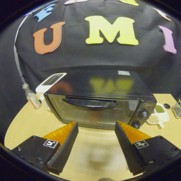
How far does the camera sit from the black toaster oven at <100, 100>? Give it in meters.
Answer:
approx. 0.189 m
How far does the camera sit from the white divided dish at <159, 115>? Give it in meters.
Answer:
approx. 0.275 m
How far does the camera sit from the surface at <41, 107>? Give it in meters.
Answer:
approx. 0.453 m
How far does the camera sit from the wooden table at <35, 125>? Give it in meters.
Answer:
approx. 0.317 m
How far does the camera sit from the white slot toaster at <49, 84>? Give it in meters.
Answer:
approx. 0.377 m
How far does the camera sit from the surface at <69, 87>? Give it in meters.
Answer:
approx. 0.244 m
